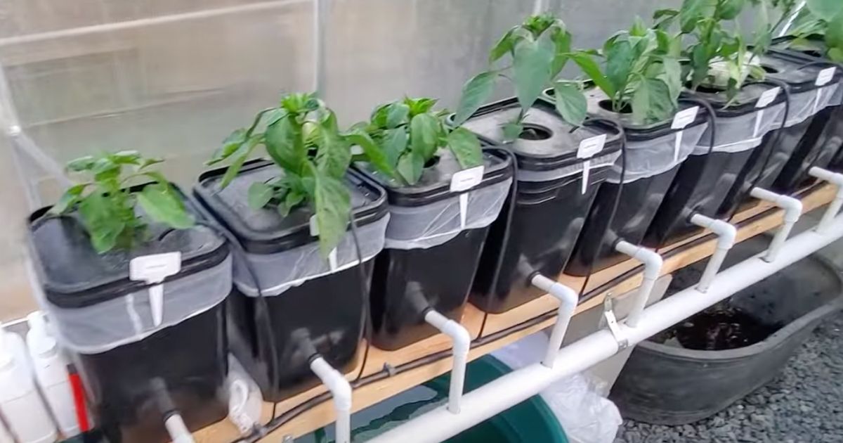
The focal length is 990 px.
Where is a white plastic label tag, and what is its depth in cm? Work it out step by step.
Location: (155, 277)
Endpoints: (154, 325), (156, 254)
Size in pixels = √((156 − 154)² + (325 − 254)²) = 71 px
Actual size ≈ 9.1 cm
Depth = focal length × actual size / size in pixels = 990 × 9.1 / 71 = 126.9 cm
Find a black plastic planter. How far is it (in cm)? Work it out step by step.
Location: (294, 281)
Endpoints: (275, 166), (306, 389)
Size in pixels = √((306 − 275)² + (389 − 166)²) = 225 px
Actual size ≈ 32.7 cm
Depth = focal length × actual size / size in pixels = 990 × 32.7 / 225 = 143.9 cm
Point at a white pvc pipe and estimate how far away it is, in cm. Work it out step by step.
Location: (458, 354)
Endpoints: (447, 317), (459, 413)
Size in pixels = √((459 − 447)² + (413 − 317)²) = 97 px
Actual size ≈ 15.6 cm
Depth = focal length × actual size / size in pixels = 990 × 15.6 / 97 = 159.2 cm
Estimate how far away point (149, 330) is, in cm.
130.0
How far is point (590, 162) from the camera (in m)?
1.630
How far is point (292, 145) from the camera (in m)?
1.363
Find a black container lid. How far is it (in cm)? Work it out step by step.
Location: (110, 267)
Endpoints: (38, 262), (227, 245)
Size in pixels = √((227 − 38)² + (262 − 245)²) = 190 px
Actual size ≈ 25.0 cm
Depth = focal length × actual size / size in pixels = 990 × 25.0 / 190 = 130.3 cm
